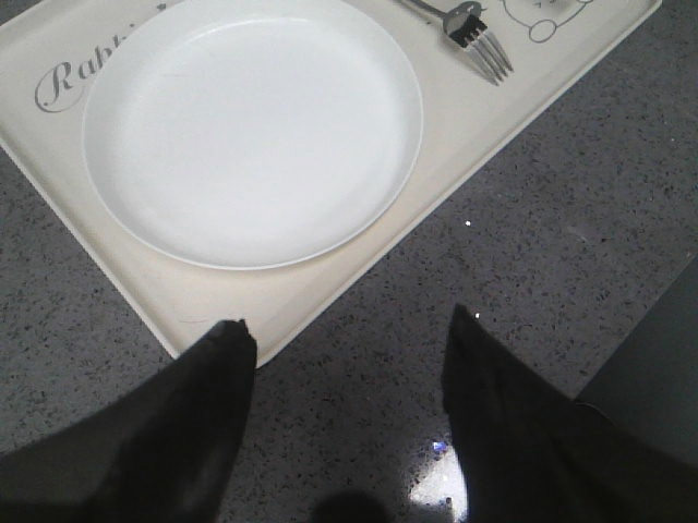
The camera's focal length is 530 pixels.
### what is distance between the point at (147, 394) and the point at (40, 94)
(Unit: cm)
30.4 centimetres

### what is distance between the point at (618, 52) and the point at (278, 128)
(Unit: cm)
21.5 centimetres

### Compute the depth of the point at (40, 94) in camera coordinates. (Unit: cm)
32.2 centimetres

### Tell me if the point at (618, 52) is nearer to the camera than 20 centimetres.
no

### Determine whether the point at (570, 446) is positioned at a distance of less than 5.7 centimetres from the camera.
no

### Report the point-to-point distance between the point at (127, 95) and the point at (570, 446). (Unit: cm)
30.8 centimetres

